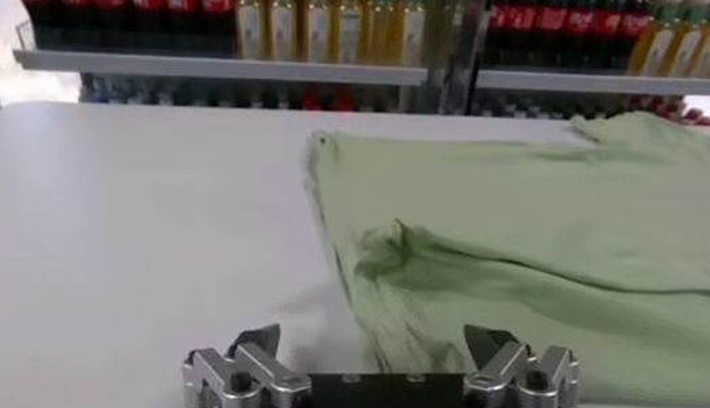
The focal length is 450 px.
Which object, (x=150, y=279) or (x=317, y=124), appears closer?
(x=150, y=279)

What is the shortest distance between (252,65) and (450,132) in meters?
0.625

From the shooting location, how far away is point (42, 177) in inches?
13.99

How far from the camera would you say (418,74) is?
1.042 metres

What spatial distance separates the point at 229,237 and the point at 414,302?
0.135 meters

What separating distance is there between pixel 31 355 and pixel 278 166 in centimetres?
24.0

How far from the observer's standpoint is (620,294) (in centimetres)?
28.1

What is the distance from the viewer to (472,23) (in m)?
0.937

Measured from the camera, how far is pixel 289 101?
3.924 feet

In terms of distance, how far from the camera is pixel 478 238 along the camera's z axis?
324 millimetres

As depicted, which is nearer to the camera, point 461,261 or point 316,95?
point 461,261

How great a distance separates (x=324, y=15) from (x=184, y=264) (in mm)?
837

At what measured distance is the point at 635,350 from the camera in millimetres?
245

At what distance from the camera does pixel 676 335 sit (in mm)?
255

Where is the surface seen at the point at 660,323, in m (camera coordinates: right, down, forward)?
(0.179, 0.070, 0.261)

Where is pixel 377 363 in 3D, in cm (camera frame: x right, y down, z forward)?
(1.2, 8.3, 23.0)

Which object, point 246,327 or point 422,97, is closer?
point 246,327

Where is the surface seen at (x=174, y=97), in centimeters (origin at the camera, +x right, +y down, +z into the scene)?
(-47.2, -27.8, 117.6)

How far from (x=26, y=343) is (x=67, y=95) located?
5.102 ft

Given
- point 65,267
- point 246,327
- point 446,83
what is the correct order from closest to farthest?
point 246,327
point 65,267
point 446,83

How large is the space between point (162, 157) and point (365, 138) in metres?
0.197

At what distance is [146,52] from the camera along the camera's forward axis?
970mm

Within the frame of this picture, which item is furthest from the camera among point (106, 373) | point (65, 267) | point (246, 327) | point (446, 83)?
point (446, 83)
